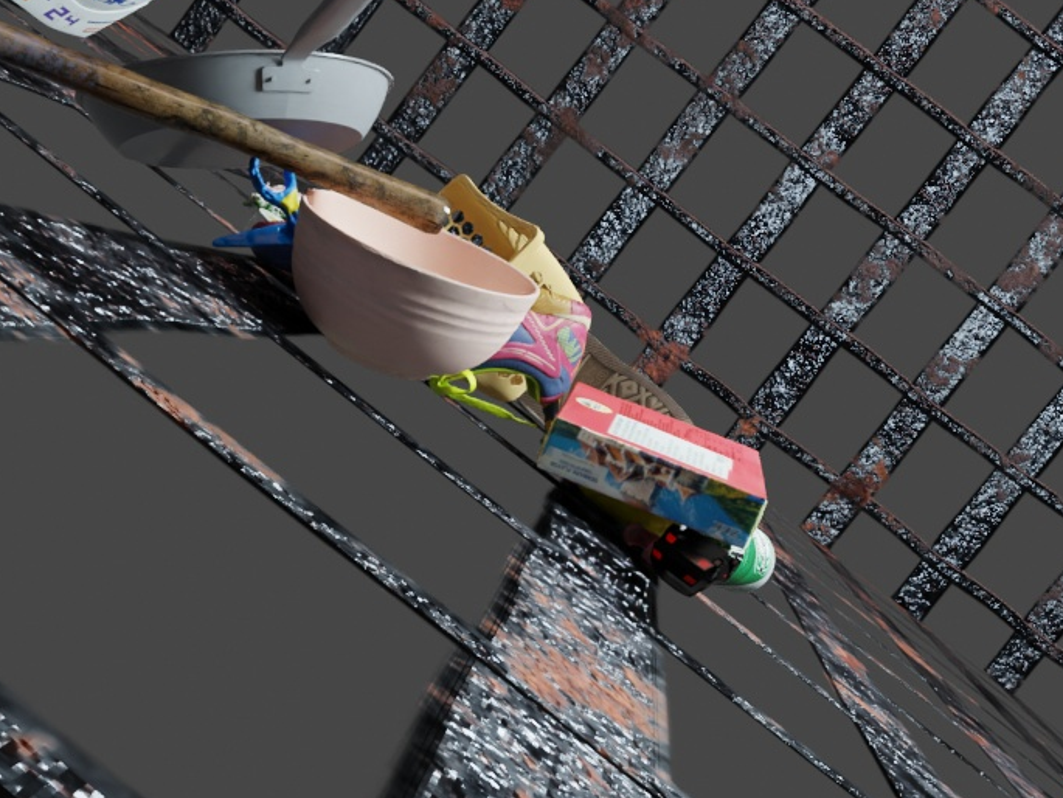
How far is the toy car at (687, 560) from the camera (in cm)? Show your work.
Opposite edges: (652, 542), (726, 580)
Real size ~ 5.4 cm
Apparent size = sqrt((726 - 652)**2 + (580 - 542)**2) = 83 px
Focal length ~ 1420 px
Depth = focal length * real size / apparent size = 1420 * 5.4 / 83 = 92.4 cm
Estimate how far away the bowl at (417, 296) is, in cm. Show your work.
Opposite edges: (296, 228), (528, 313)
Real size ~ 14.5 cm
Apparent size = sqrt((528 - 296)**2 + (313 - 228)**2) = 247 px
Depth = focal length * real size / apparent size = 1420 * 14.5 / 247 = 83.4 cm
